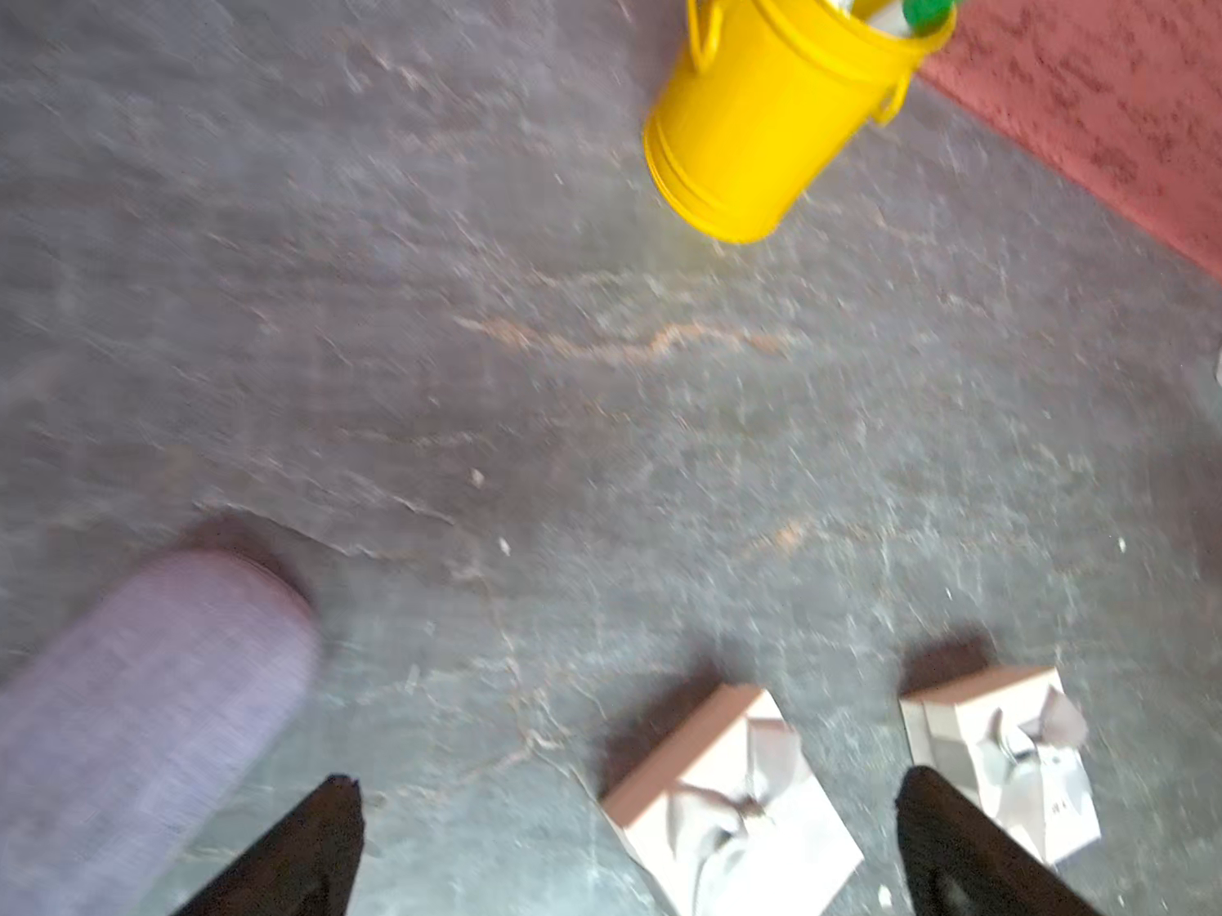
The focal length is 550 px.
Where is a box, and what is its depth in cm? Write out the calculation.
Location: (726, 822)
Edge pixels: (650, 888), (822, 787)
Span in pixels = sqrt((822 - 650)**2 + (888 - 787)**2) = 199 px
True span ~ 7.6 cm
Depth = focal length * true span / span in pixels = 550 * 7.6 / 199 = 21.0 cm
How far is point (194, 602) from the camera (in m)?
0.161
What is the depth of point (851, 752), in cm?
26.9
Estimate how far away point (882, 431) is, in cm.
32.0
